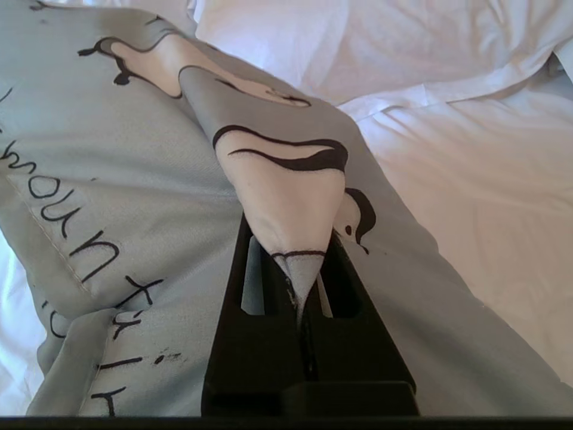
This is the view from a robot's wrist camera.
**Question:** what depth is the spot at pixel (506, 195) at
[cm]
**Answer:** 58.4cm

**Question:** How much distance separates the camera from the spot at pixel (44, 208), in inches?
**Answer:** 5.1in

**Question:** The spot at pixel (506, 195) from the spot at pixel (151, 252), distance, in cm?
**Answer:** 59.3cm

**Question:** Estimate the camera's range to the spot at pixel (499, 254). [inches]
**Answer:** 20.6in

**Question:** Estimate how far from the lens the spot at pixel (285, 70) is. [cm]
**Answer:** 62.7cm

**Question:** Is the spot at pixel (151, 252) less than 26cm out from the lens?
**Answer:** yep

